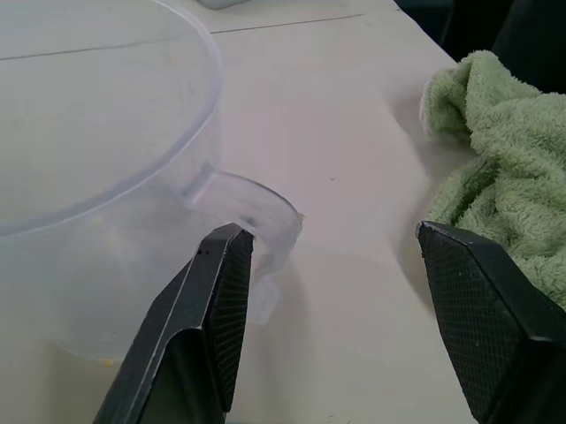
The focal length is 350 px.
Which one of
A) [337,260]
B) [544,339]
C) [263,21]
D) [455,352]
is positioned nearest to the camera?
[544,339]

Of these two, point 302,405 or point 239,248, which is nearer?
point 239,248

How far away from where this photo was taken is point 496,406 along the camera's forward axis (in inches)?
2.44

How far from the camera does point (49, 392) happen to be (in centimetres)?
12.5

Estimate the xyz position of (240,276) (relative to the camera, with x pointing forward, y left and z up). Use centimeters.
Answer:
(8.1, 0.9, -1.5)

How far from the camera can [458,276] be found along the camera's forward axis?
7.7 centimetres

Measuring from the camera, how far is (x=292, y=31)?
12.04 inches

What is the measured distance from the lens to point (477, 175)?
0.195 meters

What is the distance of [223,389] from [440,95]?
21.1 cm

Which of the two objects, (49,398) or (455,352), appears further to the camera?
(49,398)

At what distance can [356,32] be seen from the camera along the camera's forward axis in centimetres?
31.6

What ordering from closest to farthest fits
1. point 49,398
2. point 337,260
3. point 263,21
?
point 49,398
point 337,260
point 263,21

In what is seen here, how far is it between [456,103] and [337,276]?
0.135m

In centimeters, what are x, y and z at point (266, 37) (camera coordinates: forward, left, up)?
(29.3, 1.0, 14.8)

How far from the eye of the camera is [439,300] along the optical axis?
3.46 inches

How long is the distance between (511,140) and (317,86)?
0.137 metres

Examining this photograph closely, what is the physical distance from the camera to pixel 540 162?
0.523 feet

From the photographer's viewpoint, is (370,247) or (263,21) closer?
(370,247)

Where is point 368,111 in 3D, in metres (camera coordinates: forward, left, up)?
(0.246, -0.063, 0.071)

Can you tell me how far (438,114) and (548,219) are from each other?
0.089 m

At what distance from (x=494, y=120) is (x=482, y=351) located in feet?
0.499

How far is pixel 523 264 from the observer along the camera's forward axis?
15.0cm

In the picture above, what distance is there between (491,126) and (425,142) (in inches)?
2.00
